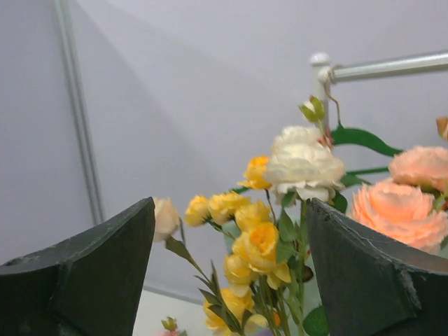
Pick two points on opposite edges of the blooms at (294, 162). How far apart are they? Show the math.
Actual span ≈ 6.9 cm
Edges: (267, 162), (343, 163)
Apparent span = √((343 - 267)² + (163 - 162)²) = 76 px
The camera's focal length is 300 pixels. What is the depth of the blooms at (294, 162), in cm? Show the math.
Depth = focal length · actual span / apparent span = 300 · 6.9 / 76 = 27.2 cm
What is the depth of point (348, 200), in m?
0.292
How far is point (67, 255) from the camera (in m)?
0.079
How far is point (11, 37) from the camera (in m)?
0.733
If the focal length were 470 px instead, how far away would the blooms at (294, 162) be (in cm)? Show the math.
Depth = focal length · actual span / apparent span = 470 · 6.9 / 76 = 42.7 cm
